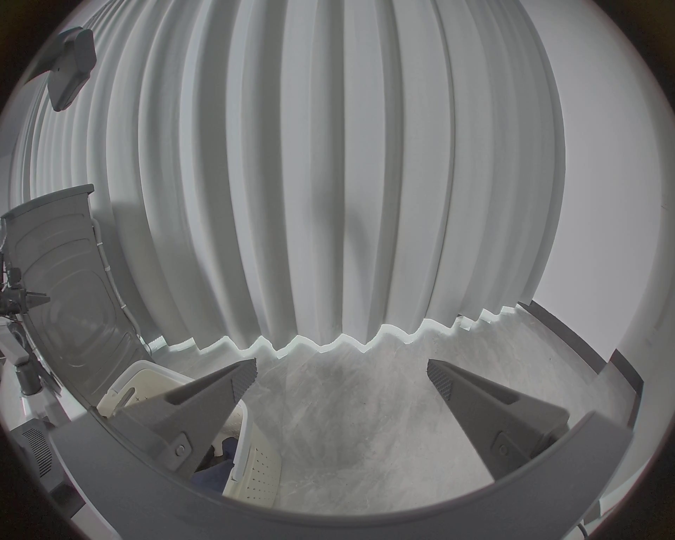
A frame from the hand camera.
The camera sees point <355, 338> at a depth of 31.8 inches.
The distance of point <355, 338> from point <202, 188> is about 32.8 inches.
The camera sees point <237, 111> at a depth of 15.3 inches.
